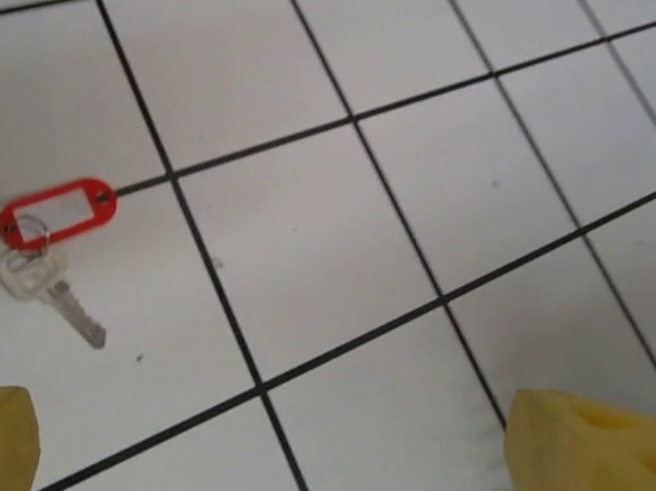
<question>Which side of the red tag at (59, 211) do I put my fingers on to slide it farther from the gripper, right or left, in the camera view?</question>
<answer>right</answer>
<question>Which is nearer to bumping into the bottom border of the picture: the key at (58, 290) or the red tag at (59, 211)?</question>
<answer>the key</answer>
<question>When the gripper slides sideways to push the key at (58, 290), which side of the gripper trails, left or right, from the camera's view?</question>
<answer>right</answer>
